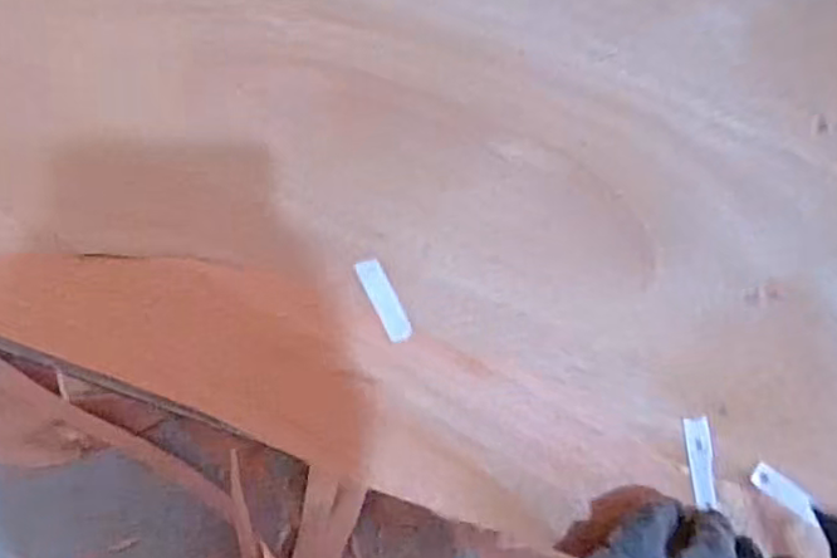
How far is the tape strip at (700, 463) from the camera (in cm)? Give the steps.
Edges: (694, 417), (707, 509)
Actual size ≈ 5.0 cm
Size in pixels = √((707 − 694)² + (509 − 417)²) = 93 px
Focal length ≈ 790 px
Depth = focal length × actual size ÷ size in pixels = 790 × 5.0 ÷ 93 = 42.5 cm
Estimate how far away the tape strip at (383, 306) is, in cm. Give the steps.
Edges: (363, 260), (406, 341)
Actual size ≈ 5.0 cm
Size in pixels = √((406 − 363)² + (341 − 260)²) = 92 px
Depth = focal length × actual size ÷ size in pixels = 790 × 5.0 ÷ 92 = 42.9 cm
